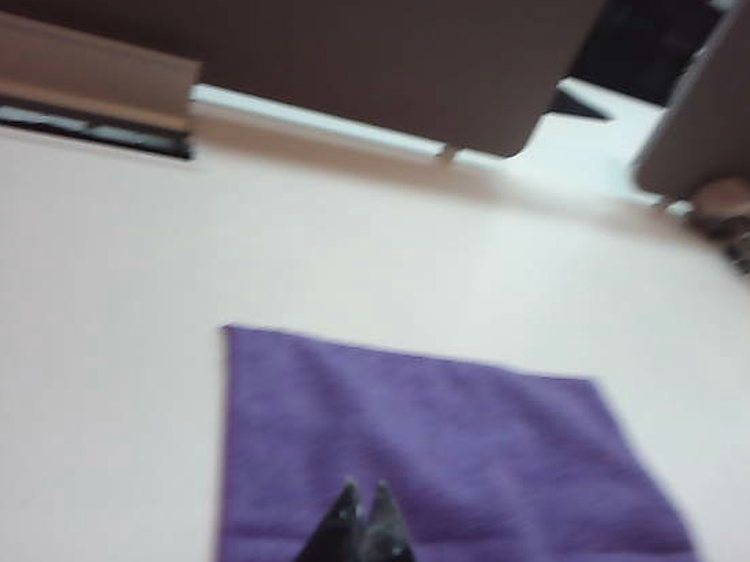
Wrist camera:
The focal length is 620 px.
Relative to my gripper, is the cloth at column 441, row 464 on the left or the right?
right
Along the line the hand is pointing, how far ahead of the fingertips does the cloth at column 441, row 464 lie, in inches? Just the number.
8
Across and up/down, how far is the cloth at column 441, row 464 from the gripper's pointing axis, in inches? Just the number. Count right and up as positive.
[1, -8]
